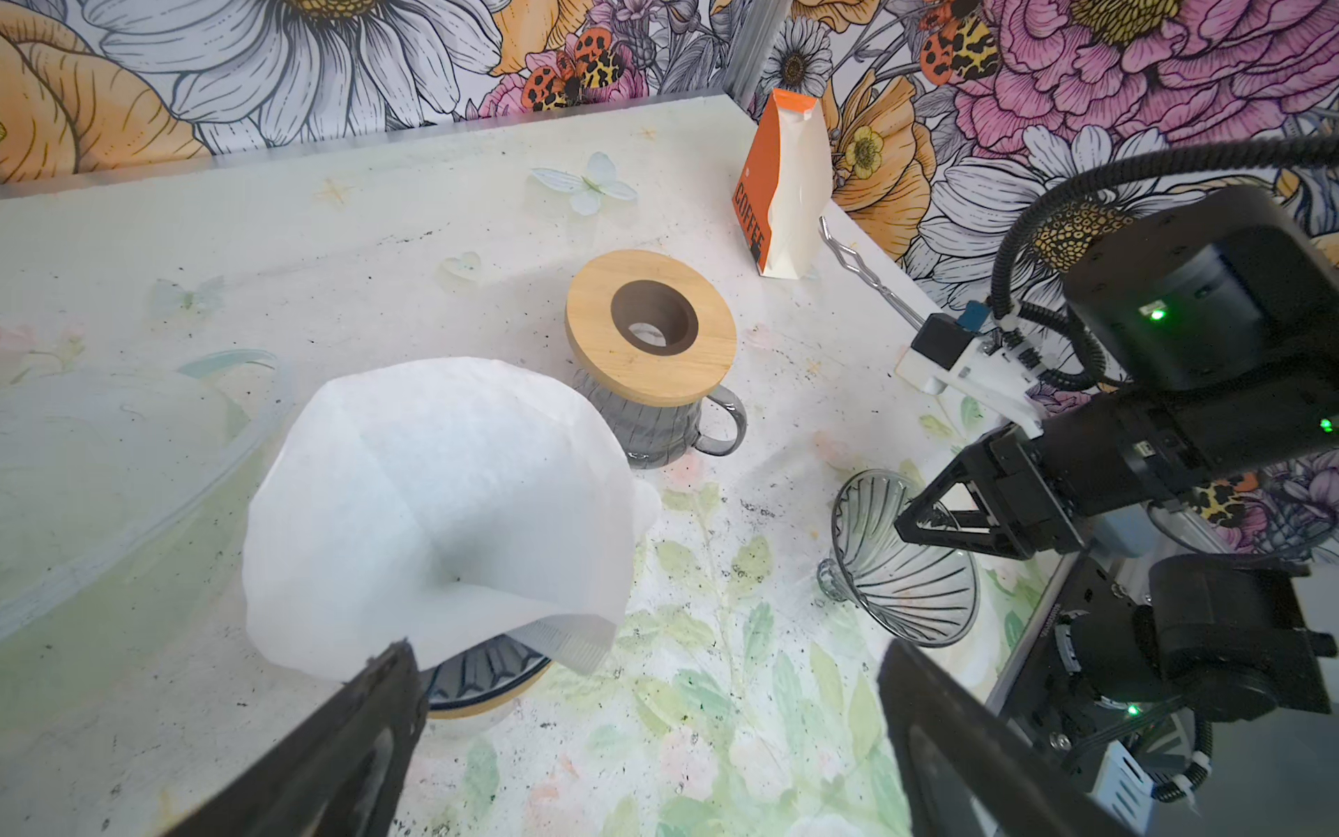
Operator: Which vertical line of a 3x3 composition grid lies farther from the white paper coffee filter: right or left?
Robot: right
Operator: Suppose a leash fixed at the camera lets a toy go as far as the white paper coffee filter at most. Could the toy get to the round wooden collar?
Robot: no
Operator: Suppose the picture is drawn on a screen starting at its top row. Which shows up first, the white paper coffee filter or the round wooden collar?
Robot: the round wooden collar
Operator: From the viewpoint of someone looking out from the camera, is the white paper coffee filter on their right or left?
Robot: left
